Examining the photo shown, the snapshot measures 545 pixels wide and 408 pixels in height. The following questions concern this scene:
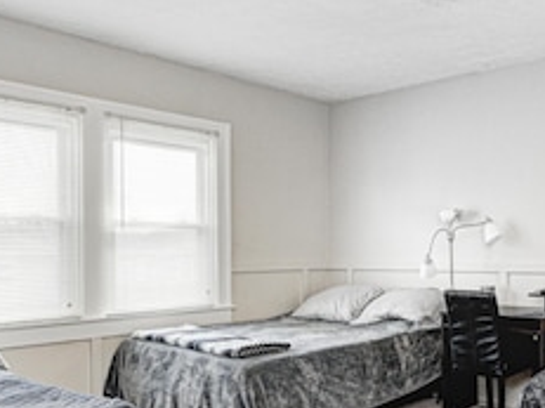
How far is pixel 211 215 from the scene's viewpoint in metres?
4.99

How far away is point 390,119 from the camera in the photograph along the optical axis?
537 cm

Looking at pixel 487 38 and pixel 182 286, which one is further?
pixel 182 286

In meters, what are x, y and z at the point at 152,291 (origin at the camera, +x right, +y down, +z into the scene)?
(-0.77, 0.62, 4.64)

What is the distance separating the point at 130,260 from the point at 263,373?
5.13 ft

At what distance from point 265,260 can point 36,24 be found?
2243 millimetres

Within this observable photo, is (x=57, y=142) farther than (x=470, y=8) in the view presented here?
Yes

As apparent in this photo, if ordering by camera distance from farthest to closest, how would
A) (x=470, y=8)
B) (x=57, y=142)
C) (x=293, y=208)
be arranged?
1. (x=293, y=208)
2. (x=57, y=142)
3. (x=470, y=8)

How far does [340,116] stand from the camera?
581 cm

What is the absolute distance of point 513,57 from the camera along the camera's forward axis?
14.2ft

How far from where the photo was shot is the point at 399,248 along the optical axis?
5.23m

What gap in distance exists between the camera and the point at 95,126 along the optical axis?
14.7ft

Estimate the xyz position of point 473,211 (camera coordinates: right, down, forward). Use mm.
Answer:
(1561, 53, 4690)

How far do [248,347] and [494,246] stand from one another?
2.12 meters

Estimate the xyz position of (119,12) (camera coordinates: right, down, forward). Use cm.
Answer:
(-80, -106, 398)

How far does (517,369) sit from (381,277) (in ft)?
5.96

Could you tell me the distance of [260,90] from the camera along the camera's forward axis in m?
5.37

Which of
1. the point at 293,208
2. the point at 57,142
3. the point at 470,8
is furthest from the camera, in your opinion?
the point at 293,208

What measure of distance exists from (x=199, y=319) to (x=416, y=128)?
2.27 metres

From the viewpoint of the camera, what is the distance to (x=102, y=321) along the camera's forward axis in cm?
439

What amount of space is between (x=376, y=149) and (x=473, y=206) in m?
1.10

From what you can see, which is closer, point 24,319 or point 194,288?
point 24,319

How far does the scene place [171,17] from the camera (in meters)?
3.98
